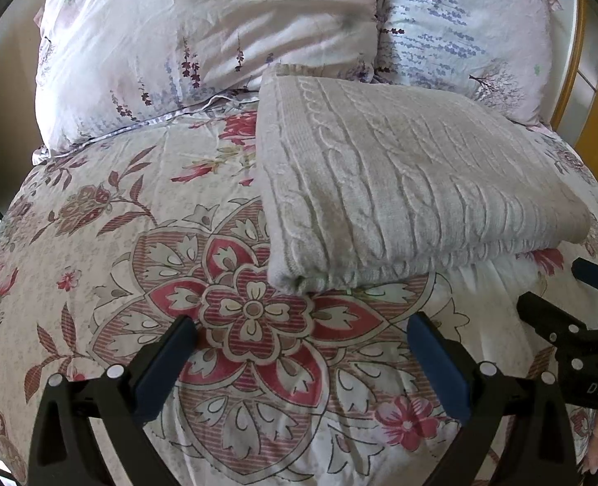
- est. distance the point at (x=143, y=262) to the floral bedspread located at (x=138, y=266): 0.4 cm.
- the point at (x=376, y=272) to the point at (x=205, y=392) straight line: 9.4 cm.
- estimated depth of the point at (x=119, y=345): 10.1 cm.
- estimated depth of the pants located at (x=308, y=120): Pants not found.
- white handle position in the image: Can't see any white handle.
